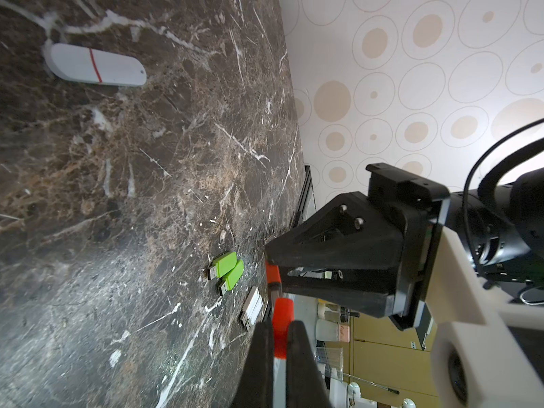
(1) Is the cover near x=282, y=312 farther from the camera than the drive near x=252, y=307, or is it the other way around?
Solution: The drive.
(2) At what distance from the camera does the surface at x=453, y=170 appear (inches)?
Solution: 26.0 in.
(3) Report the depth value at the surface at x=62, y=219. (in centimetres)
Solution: 13.2 cm.
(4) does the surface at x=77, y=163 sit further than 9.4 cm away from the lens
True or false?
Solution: True.
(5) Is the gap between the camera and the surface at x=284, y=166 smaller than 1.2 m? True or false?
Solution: True.
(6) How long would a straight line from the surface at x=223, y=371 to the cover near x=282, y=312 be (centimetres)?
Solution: 24.1 cm.
